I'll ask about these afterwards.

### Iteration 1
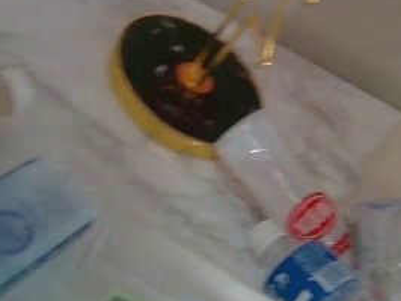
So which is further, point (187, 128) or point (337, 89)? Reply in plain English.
Farther: point (337, 89)
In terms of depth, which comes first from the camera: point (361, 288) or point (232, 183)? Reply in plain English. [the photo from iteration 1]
Looks like point (361, 288).
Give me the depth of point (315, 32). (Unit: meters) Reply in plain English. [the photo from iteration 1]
0.722 meters or so.

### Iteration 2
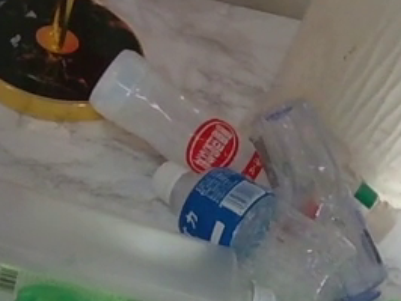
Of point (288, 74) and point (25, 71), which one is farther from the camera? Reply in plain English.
Point (288, 74), by depth.
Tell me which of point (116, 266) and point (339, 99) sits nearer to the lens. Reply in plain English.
The nearer one is point (116, 266).
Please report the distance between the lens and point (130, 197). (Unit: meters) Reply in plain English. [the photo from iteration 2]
That's 0.467 meters.

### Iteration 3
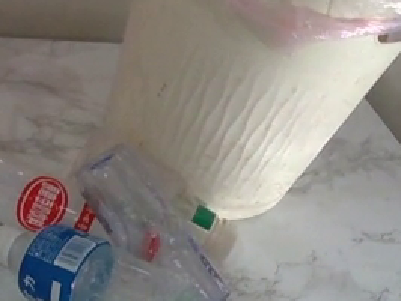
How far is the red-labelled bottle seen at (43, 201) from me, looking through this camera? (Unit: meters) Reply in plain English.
The red-labelled bottle seen at (43, 201) sits about 0.480 meters away.

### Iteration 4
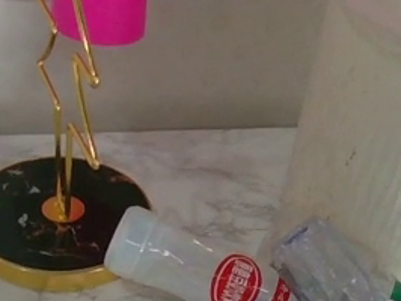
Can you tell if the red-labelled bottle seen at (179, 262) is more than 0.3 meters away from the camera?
Yes
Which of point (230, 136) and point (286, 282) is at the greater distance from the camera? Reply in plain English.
Point (230, 136) lies farther out.
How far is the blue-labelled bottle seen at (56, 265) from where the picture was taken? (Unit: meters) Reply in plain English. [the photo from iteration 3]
Roughly 0.431 meters.

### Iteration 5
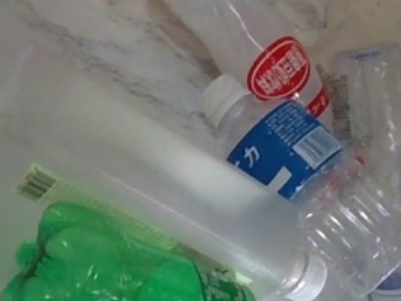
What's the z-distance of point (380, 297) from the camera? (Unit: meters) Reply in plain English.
The depth is 0.422 meters.
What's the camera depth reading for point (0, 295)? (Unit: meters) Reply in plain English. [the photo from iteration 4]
Approximately 0.459 meters.

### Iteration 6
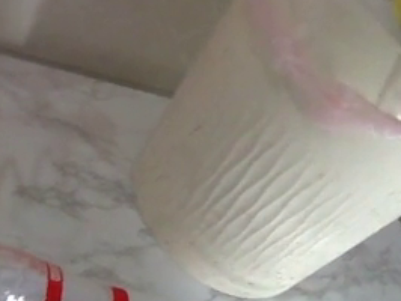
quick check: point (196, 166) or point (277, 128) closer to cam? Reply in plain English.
Point (277, 128).
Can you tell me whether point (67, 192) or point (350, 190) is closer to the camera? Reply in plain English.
Point (350, 190).
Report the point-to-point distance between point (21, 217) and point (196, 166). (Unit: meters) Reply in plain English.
roughly 0.152 meters
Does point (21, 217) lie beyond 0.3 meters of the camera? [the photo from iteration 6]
Yes
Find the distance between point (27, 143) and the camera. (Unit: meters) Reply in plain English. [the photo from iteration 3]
Around 0.591 meters.
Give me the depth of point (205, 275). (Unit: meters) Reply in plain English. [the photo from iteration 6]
Looks like 0.551 meters.
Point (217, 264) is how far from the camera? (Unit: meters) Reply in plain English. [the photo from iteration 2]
Looks like 0.390 meters.
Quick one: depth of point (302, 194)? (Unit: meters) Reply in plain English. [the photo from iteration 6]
Roughly 0.456 meters.
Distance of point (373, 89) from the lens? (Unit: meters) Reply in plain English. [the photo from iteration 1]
I'd estimate 0.764 meters.
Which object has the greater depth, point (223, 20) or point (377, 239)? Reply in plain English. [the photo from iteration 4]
Point (223, 20) is farther.
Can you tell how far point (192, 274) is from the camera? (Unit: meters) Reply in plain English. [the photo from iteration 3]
Looks like 0.466 meters.
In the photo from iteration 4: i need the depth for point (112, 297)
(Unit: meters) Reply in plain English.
0.475 meters or so.
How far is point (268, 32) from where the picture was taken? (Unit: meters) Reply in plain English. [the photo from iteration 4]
The depth is 0.685 meters.
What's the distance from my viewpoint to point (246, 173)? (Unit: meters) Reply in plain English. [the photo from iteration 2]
I'd estimate 0.469 meters.
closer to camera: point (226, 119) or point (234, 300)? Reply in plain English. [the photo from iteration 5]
Point (234, 300), it seems.
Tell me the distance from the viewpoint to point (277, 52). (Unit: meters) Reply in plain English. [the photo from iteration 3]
The depth is 0.450 meters.
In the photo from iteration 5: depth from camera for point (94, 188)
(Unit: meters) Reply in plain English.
Maybe 0.278 meters.
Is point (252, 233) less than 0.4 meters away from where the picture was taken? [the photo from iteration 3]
No
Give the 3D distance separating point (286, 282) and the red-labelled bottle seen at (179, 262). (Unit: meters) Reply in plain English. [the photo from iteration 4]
roughly 0.082 meters
